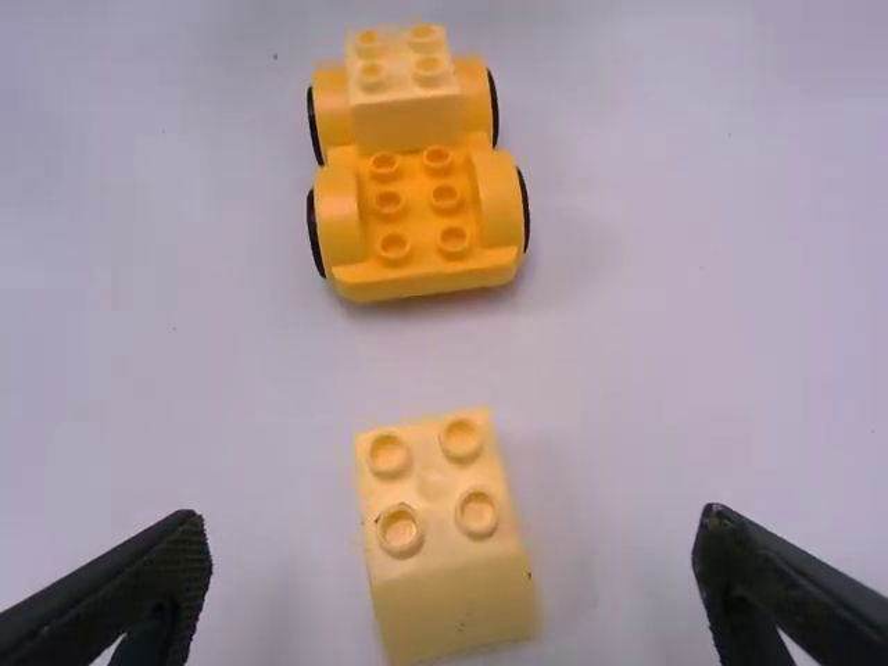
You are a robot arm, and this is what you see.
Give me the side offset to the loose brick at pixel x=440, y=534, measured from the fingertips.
Left 2 mm
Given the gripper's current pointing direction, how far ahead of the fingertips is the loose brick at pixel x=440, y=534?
12 mm
